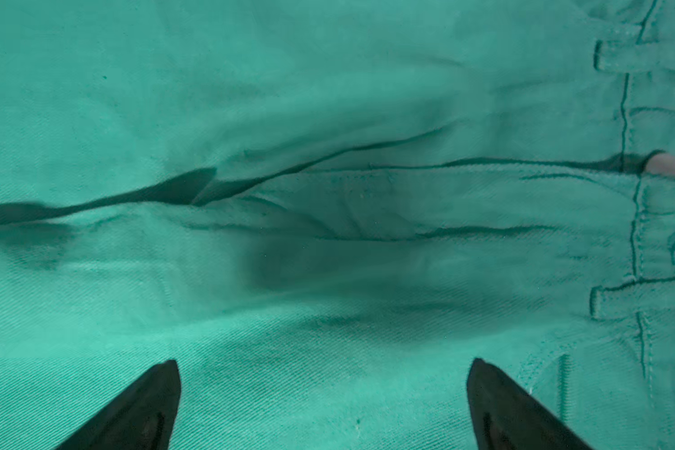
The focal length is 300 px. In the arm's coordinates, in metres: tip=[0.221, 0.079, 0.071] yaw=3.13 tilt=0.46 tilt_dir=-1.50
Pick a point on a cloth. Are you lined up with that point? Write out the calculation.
Cloth: pixel (274, 154)
Where the gripper would land: (325, 310)
Error right in the picture ≈ -0.026 m
Error up in the picture ≈ 0.072 m
Picture right, in the arm's axes = (cos(yaw), sin(yaw)) = (cos(3.13), sin(3.13)) = (-1.000, 0.012)
Picture up, in the arm's axes = (-sin(yaw), cos(yaw)) = (-0.012, -1.000)
Move = error right × picture right + error up × picture up = -0.026 × (-1.000, 0.012) + 0.072 × (-0.012, -1.000) = (0.025, -0.072) m
New position = tip + move = (0.221, 0.079) + (0.025, -0.072) = (0.246, 0.007) m
Distance to move = √(0.025² + (-0.072)²) = 0.076 m
Lined up (within 0.02 m)? 0.076 ≥ 0.02, so no
